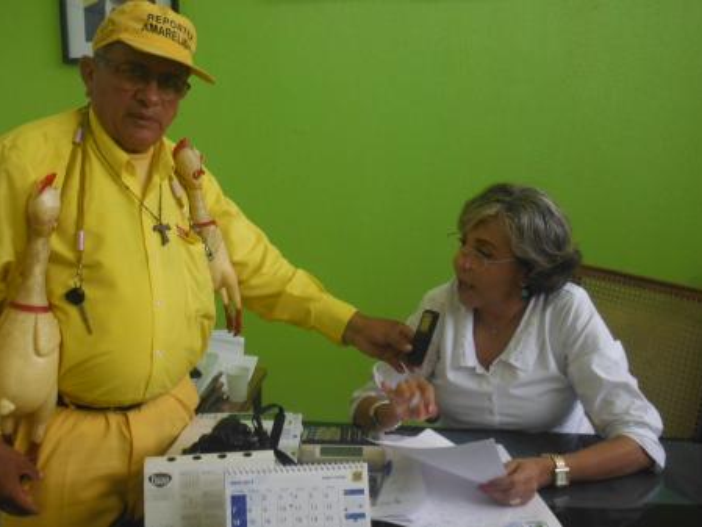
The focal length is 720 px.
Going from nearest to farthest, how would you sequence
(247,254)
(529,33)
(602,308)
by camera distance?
(247,254) → (602,308) → (529,33)

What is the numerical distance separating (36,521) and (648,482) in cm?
109

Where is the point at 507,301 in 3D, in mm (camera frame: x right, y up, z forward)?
(367, -88, 1719)

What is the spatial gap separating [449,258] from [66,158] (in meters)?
1.74

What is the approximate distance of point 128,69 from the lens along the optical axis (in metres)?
1.16

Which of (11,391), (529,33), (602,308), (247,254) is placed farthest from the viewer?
(529,33)

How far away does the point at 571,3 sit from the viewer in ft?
8.03

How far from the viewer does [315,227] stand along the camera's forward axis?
8.88 feet

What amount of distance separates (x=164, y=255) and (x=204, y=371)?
3.27ft

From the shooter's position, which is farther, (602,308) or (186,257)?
(602,308)

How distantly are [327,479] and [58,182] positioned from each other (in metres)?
0.63

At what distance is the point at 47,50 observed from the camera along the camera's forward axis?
271 cm

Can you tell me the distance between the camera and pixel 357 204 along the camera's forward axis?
267 cm

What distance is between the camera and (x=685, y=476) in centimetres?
138

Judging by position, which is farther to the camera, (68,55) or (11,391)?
(68,55)

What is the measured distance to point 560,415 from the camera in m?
1.68

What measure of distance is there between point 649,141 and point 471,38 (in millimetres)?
700

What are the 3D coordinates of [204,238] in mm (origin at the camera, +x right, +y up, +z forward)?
(-275, 47, 1340)

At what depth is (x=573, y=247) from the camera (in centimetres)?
169

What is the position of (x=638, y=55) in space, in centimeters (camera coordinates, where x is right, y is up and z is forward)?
(96, 69, 246)

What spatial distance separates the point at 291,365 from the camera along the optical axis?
2.82 metres

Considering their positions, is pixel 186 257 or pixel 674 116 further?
pixel 674 116

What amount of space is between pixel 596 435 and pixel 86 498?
100cm
